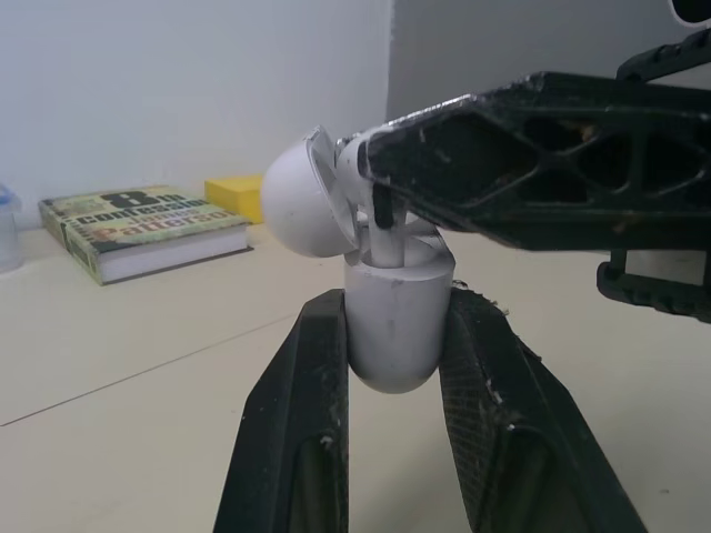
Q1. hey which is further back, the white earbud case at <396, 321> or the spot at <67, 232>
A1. The spot at <67, 232>

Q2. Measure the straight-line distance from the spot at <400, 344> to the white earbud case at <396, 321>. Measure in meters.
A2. 0.005 meters

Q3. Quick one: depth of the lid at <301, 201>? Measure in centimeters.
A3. 7.1 centimeters

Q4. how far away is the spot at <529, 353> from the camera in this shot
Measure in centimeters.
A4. 6.9 centimeters

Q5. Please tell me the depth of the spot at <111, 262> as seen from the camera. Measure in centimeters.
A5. 40.6 centimeters

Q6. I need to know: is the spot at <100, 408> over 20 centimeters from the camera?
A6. Yes

